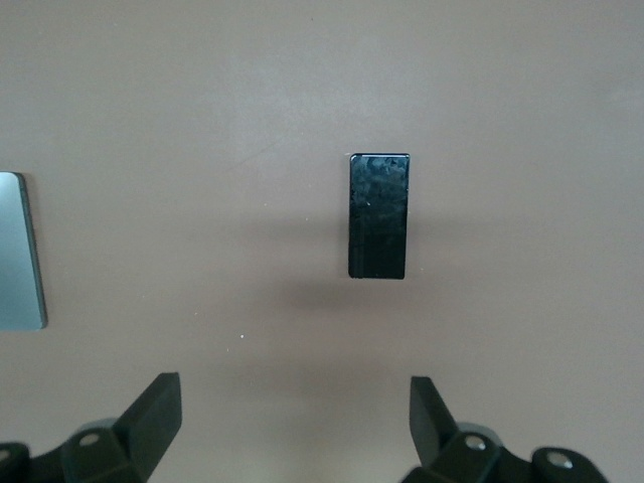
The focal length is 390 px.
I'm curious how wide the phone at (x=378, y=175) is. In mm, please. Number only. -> 71
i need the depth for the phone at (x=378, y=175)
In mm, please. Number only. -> 475
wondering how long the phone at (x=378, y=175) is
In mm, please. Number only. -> 155
